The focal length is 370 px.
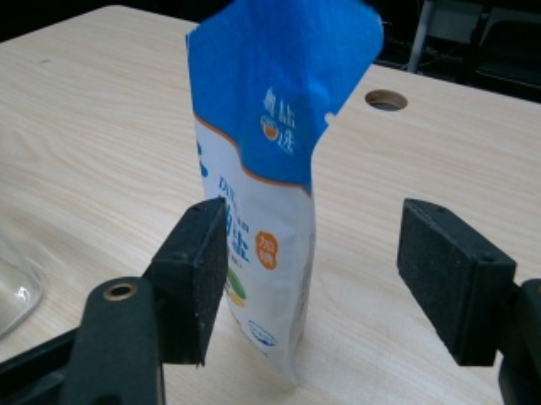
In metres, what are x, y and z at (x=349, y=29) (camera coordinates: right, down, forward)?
(0.016, -0.036, 0.075)

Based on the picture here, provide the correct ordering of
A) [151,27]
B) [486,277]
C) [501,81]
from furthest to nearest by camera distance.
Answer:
1. [501,81]
2. [151,27]
3. [486,277]

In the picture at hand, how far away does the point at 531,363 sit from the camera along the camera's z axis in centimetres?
6.1

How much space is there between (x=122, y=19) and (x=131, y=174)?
0.41 m

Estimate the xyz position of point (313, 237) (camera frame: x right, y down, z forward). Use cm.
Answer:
(1.4, 1.1, 12.2)

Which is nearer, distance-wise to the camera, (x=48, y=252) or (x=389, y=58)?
(x=48, y=252)

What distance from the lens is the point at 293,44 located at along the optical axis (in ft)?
0.28

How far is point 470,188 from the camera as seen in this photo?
316mm

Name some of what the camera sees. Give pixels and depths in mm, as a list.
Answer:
- blue-and-white pouch (271,169): 106 mm

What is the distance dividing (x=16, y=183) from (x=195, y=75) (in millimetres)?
280

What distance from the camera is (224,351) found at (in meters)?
0.22

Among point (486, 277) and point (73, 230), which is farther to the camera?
point (73, 230)

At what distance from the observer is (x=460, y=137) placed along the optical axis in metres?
0.37

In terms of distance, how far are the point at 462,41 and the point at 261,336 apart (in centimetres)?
165.3

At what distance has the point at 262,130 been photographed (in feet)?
0.34

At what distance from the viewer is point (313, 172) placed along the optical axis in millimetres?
334

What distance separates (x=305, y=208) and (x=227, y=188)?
0.155 ft

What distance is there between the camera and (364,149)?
357 mm
